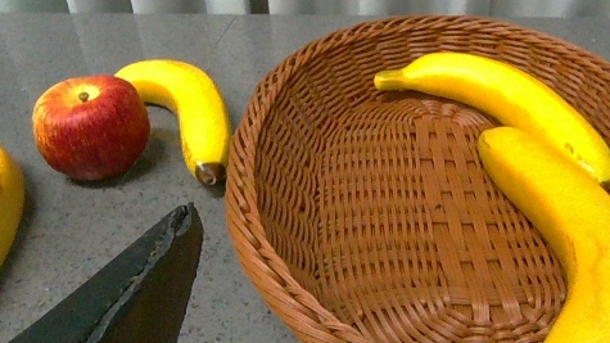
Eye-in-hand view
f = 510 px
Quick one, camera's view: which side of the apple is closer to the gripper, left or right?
right
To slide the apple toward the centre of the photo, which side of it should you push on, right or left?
left
